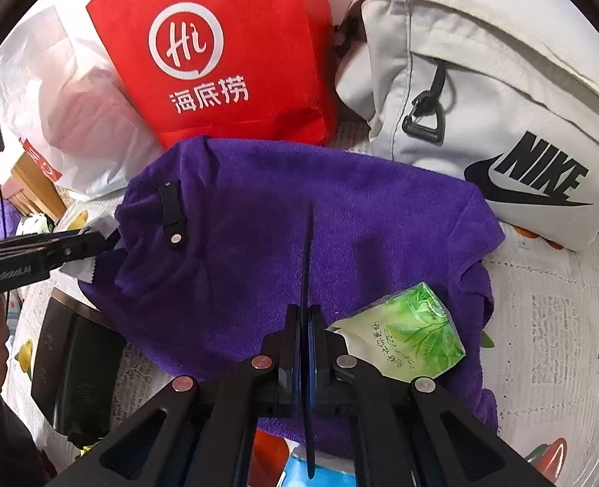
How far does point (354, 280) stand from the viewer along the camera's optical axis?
17.6cm

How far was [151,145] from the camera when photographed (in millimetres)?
292

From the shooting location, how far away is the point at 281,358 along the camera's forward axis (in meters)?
0.08

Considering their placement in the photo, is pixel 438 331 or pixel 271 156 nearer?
pixel 438 331

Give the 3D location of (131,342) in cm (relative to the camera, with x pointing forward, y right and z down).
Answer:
(14.6, -12.5, 7.3)

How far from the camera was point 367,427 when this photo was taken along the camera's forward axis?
0.05 metres

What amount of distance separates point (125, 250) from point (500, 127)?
34.7 centimetres

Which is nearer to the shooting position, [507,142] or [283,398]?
[283,398]

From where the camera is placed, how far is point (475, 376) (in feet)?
0.33

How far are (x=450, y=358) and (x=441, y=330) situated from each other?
18mm

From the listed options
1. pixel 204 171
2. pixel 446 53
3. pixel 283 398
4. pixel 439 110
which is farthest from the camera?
pixel 204 171

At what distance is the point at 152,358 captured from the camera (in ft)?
0.45

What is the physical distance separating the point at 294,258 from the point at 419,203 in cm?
11.0

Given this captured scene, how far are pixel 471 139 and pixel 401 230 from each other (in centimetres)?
9.2

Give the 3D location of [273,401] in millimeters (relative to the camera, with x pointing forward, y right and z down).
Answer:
(65, -8, 47)

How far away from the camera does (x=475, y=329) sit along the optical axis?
11.6 cm

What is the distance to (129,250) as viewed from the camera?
0.707 ft

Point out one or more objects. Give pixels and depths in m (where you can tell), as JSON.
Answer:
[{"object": "green tissue pack", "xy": [409, 337], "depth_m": 0.125}, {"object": "thin dark strap", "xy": [306, 269]}, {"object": "towel", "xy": [298, 223], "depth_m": 0.210}, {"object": "grey Nike bag", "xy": [482, 92], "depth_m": 0.114}, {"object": "dark green box", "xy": [69, 370]}]
